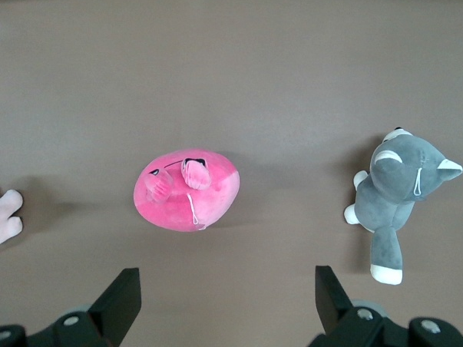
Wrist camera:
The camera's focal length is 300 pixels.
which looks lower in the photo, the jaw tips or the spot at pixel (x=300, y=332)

The spot at pixel (x=300, y=332)

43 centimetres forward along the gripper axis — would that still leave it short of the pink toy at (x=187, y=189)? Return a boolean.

False

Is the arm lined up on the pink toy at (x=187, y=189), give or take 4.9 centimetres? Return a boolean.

False

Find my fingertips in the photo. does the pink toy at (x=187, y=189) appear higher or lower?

Higher

